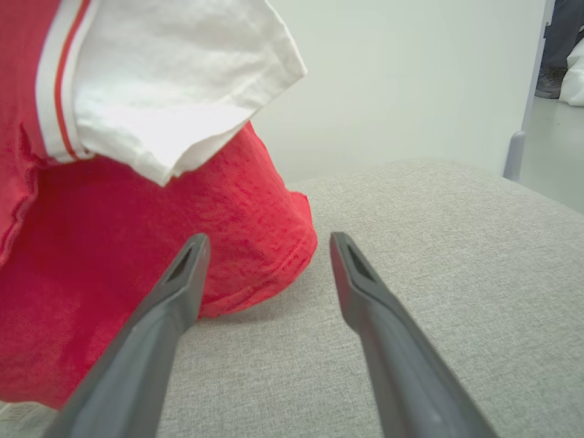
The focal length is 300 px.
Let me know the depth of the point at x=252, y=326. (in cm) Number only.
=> 23.8
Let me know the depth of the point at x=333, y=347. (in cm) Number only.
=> 21.7
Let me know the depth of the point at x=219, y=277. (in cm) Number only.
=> 21.3
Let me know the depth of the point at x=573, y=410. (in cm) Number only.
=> 17.0
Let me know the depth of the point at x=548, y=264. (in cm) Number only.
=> 26.1
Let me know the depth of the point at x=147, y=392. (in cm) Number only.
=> 5.9
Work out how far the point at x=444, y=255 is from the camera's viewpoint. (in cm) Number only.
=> 28.1
